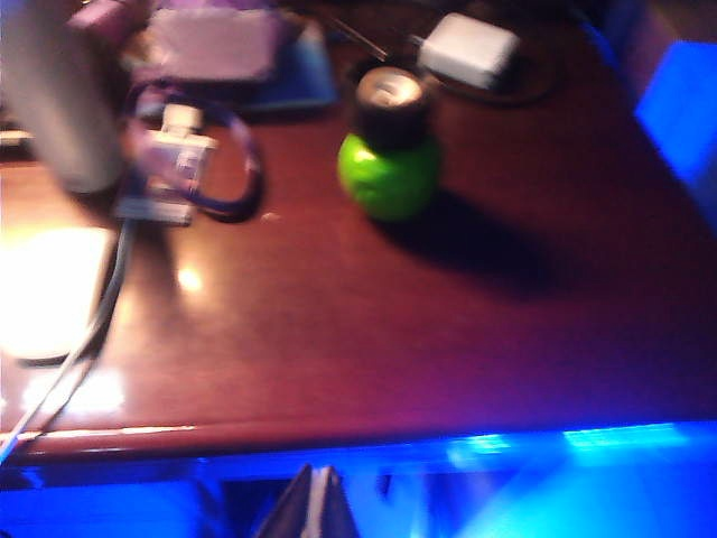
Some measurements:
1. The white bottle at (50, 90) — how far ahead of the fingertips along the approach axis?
Roughly 30.2 cm.
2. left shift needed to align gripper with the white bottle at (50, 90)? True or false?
True.
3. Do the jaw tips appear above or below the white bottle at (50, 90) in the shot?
Below.
